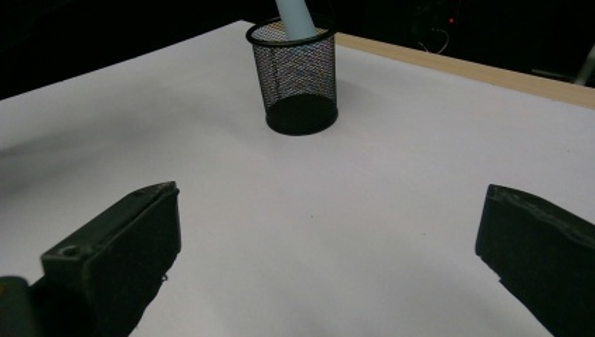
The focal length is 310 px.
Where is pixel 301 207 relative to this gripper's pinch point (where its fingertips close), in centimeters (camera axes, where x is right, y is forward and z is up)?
(-0.5, 13.5, -2.2)

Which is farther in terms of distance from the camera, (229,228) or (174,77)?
(174,77)

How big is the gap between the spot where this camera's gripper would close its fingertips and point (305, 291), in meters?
0.108

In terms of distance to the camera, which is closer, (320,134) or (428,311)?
(428,311)

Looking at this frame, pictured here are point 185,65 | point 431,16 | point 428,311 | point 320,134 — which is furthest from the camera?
point 431,16

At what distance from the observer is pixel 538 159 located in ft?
0.831

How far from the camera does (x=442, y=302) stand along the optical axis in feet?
0.586

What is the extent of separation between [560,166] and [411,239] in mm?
146

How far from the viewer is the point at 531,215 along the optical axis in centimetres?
6.6

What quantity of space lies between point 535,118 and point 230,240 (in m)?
0.306

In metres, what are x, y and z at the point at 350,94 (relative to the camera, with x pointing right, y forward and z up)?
(0.066, 0.371, 0.091)

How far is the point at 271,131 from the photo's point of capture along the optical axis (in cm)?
33.3

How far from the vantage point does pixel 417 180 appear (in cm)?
25.3

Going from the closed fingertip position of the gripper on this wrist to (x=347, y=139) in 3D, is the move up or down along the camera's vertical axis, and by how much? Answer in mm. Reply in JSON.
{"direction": "up", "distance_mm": 38}

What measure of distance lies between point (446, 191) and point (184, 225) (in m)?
0.213

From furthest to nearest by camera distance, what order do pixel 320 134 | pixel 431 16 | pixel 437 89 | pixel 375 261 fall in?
pixel 431 16 → pixel 437 89 → pixel 320 134 → pixel 375 261

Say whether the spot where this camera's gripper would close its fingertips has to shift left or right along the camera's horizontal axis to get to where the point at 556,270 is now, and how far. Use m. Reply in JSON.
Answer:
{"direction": "right", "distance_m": 0.044}

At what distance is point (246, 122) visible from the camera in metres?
0.352

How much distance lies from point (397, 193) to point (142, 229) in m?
0.210

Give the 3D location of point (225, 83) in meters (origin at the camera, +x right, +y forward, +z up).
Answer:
(-0.102, 0.438, 0.124)

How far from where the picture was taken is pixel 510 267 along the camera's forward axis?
72 millimetres

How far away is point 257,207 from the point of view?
0.253 metres

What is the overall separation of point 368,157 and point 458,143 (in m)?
0.084

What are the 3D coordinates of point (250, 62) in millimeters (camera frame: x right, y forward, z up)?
(-72, 481, 169)

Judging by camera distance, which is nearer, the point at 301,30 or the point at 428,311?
the point at 428,311

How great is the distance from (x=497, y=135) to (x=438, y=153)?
62 mm

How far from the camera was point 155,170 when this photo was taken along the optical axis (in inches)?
12.08
